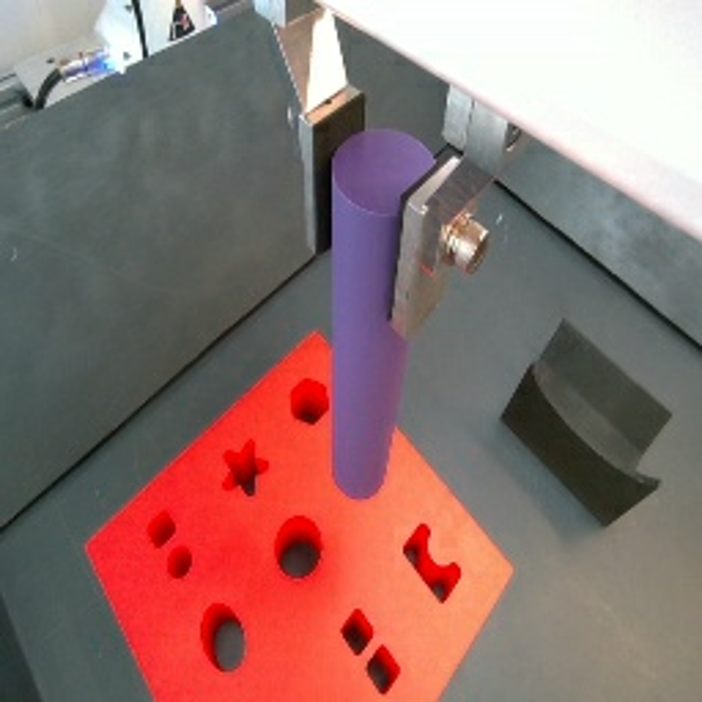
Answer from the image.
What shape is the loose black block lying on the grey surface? A block with a concave curved cutout.
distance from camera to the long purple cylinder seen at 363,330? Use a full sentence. The distance from the camera to the long purple cylinder seen at 363,330 is 6.3 inches.
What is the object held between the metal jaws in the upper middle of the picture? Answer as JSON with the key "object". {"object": "purple cylinder"}
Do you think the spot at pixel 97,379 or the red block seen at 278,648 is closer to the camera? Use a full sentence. Weighing the spot at pixel 97,379 against the red block seen at 278,648 for camera distance, the nearer is the red block seen at 278,648.
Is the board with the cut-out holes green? No, it's red.
